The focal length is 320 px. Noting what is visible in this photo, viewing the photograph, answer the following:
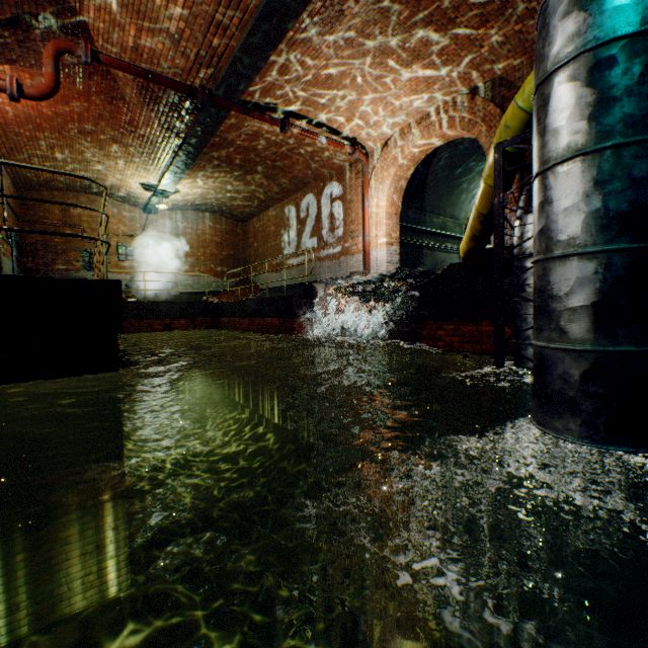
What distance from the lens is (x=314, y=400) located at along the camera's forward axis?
9164mm

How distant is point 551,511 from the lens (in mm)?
1856

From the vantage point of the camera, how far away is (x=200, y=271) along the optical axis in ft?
55.2

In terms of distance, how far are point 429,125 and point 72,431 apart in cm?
976

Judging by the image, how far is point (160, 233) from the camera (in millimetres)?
15680

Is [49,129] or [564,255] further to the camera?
[49,129]

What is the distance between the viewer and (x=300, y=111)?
852cm

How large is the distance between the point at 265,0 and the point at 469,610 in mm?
9530

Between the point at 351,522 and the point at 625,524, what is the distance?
19.2 feet

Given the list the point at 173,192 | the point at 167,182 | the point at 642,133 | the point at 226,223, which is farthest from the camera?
the point at 226,223

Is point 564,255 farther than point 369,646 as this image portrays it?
No

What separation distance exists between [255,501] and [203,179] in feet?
36.8

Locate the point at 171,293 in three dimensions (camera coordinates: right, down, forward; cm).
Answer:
(-745, -151, 1584)

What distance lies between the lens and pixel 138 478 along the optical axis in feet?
27.1

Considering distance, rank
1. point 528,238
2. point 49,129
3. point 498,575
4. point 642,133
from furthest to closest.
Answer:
point 49,129 > point 498,575 > point 528,238 > point 642,133

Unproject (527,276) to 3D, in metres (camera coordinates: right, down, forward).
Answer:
(2.32, -0.54, 3.71)

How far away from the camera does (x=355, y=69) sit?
7070mm

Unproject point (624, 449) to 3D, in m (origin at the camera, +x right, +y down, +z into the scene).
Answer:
(1.49, 0.62, 1.61)

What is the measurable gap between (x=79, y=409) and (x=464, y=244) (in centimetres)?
651

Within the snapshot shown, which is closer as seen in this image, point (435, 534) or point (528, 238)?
point (528, 238)

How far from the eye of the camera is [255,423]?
11.7 m

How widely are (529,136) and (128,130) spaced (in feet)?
33.1

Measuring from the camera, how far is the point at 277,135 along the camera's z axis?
962cm
